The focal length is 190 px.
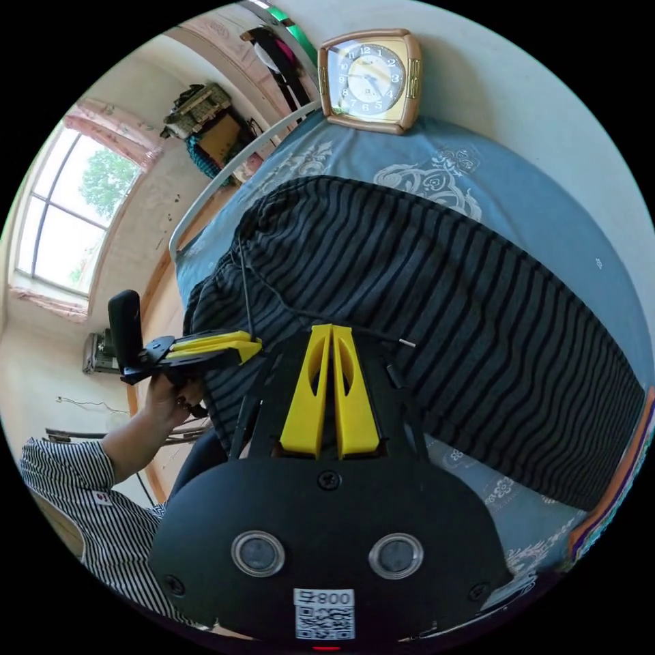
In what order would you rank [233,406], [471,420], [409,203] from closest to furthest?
1. [471,420]
2. [409,203]
3. [233,406]

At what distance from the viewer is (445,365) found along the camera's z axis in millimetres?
219

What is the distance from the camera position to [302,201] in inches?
13.39

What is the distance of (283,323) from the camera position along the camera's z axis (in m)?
0.315

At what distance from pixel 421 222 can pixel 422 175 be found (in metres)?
0.153

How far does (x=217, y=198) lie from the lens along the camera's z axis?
5.694ft

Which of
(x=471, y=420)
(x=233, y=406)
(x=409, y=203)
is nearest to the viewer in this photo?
(x=471, y=420)

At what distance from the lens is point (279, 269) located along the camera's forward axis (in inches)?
13.42

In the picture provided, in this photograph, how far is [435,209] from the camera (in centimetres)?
24.0

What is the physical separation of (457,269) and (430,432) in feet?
0.722

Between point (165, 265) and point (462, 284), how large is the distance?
122.69 inches

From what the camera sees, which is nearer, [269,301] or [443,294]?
[443,294]

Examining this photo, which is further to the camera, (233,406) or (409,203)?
(233,406)

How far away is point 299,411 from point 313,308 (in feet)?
0.803

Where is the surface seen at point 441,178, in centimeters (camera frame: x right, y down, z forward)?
(21.7, -30.4, 26.5)

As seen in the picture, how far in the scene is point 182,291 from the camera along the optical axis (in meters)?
0.526

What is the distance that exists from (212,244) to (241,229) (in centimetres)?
20.3

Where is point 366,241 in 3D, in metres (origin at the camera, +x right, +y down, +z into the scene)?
(0.058, -0.148, 0.285)

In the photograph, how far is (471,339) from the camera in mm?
206

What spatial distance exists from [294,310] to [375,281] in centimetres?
13.6

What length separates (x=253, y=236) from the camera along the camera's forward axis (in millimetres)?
382

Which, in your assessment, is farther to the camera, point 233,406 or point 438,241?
point 233,406

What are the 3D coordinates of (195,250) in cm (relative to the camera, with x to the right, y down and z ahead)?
(-48.0, -29.5, 54.3)
